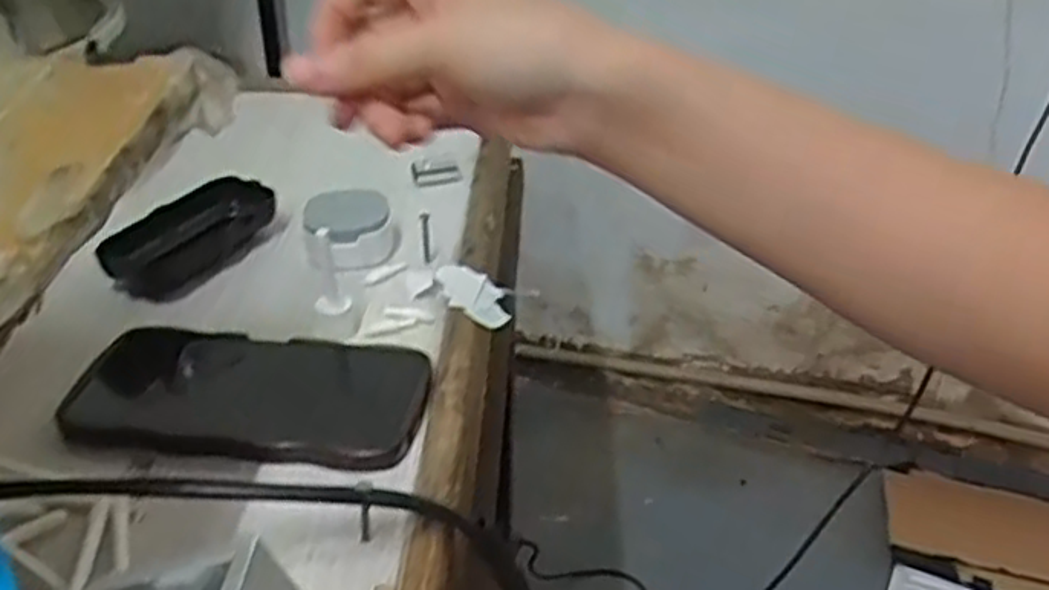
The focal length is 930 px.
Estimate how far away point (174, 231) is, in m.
0.57
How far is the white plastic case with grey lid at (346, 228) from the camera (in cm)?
57.6
